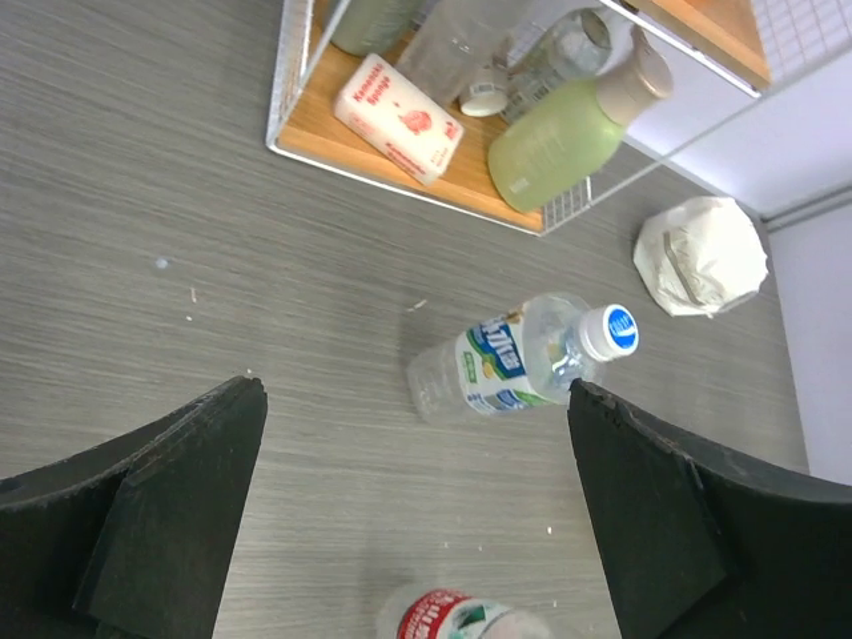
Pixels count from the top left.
Express the location of the bottle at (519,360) relative to the camera as a 3D vector in inches, with the axes being x right, y down, z forward.
(2.3, 0.9, 12.8)
